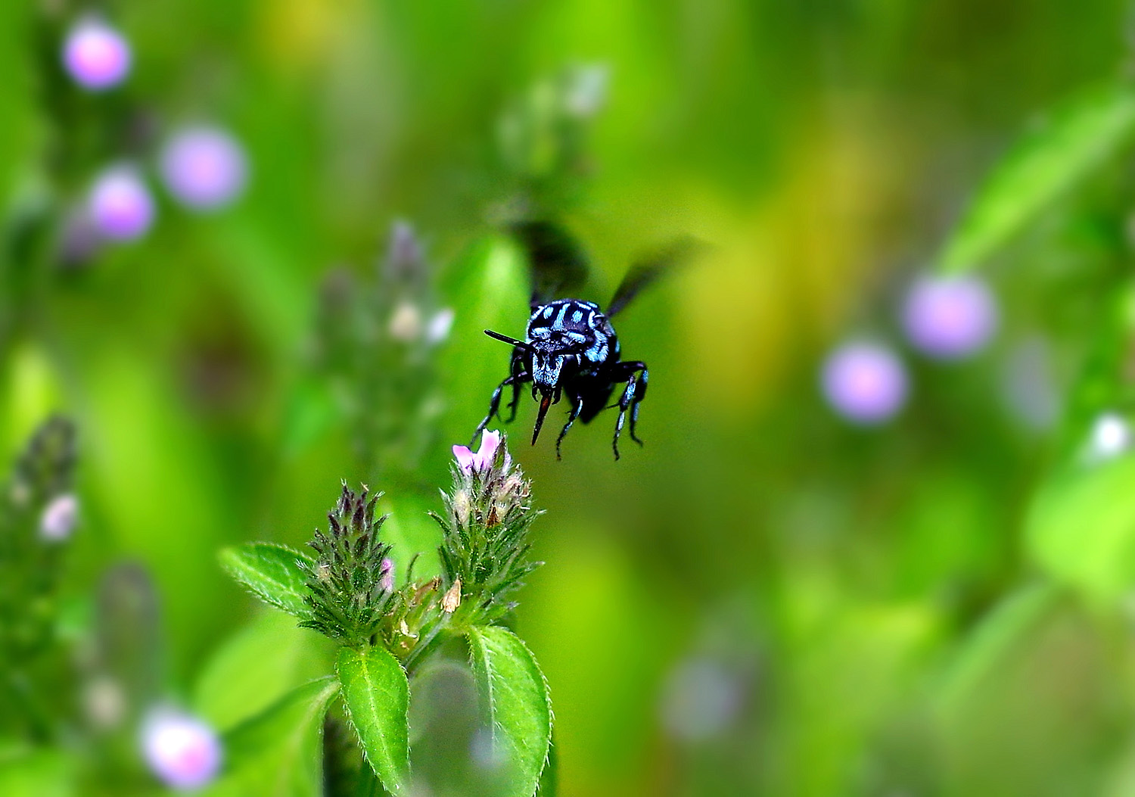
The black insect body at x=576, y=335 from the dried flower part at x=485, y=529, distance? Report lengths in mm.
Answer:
21
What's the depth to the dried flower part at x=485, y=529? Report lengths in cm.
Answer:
18.5
